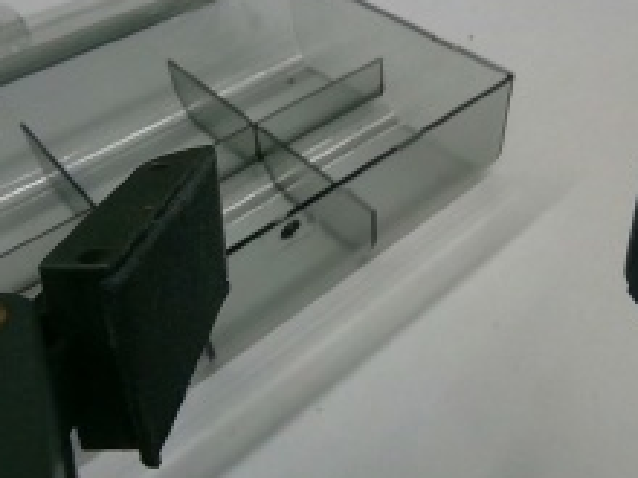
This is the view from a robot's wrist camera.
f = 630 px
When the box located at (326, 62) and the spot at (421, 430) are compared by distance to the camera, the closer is the spot at (421, 430).
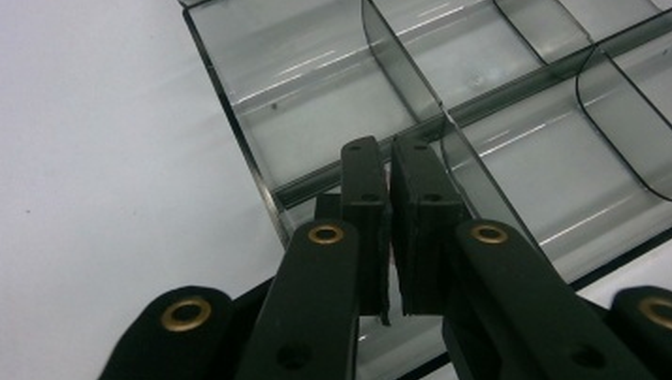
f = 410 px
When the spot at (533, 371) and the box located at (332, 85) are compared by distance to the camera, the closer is the spot at (533, 371).
